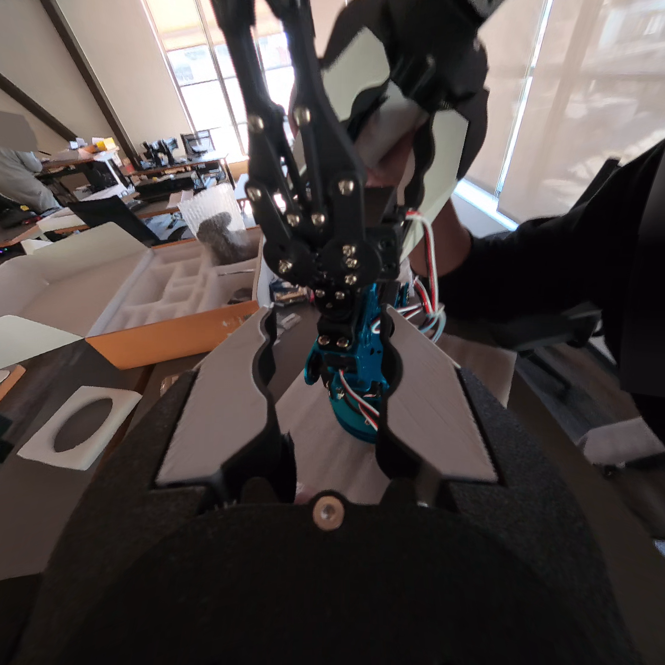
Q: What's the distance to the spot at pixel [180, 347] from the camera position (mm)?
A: ~494 mm
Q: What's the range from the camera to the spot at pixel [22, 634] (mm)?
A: ~266 mm
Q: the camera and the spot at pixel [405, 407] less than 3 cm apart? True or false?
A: False
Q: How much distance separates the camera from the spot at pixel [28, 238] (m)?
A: ~2.389 m
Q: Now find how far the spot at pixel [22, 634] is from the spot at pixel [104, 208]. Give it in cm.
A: ~233.8 cm
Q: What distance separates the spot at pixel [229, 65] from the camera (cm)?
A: ~463.8 cm
